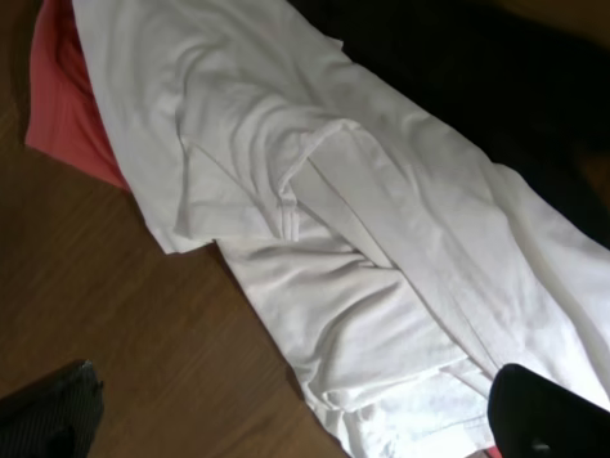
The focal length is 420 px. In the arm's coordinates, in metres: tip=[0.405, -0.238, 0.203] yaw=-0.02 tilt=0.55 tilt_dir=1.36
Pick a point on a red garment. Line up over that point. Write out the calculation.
Red garment: pixel (64, 133)
Going straight down, the gripper lands at: (262, 311)
Error right in the image ≈ -0.138 m
Error up in the image ≈ 0.122 m
Image right, in the arm's axes = (cos(yaw), sin(yaw)) = (cos(-0.02), sin(-0.02)) = (1.000, -0.020)
Image up, in the arm's axes = (-sin(yaw), cos(yaw)) = (0.020, 1.000)
Move = error right × image right + error up × image up = -0.138 × (1.000, -0.020) + 0.122 × (0.020, 1.000) = (-0.136, 0.125) m
Goal = tip + move = (0.405, -0.238) + (-0.136, 0.125) = (0.269, -0.113) m
Length of the move = √((-0.136)² + 0.125²) = 0.185 m
Lined up before moving (within 0.02 m)? 0.185 ≥ 0.02, so no
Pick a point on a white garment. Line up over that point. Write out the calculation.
White garment: pixel (422, 278)
Going straight down, the gripper lands at: (262, 311)
Error right in the image ≈ 0.106 m
Error up in the image ≈ 0.023 m
Image right, in the arm's axes = (cos(yaw), sin(yaw)) = (cos(-0.02), sin(-0.02)) = (1.000, -0.020)
Image up, in the arm's axes = (-sin(yaw), cos(yaw)) = (0.020, 1.000)
Move = error right × image right + error up × image up = 0.106 × (1.000, -0.020) + 0.023 × (0.020, 1.000) = (0.106, 0.021) m
Goal = tip + move = (0.405, -0.238) + (0.106, 0.021) = (0.511, -0.217) m
Length of the move = √(0.106² + 0.021²) = 0.108 m
Lined up before moving (within 0.02 m)? 0.108 ≥ 0.02, so no
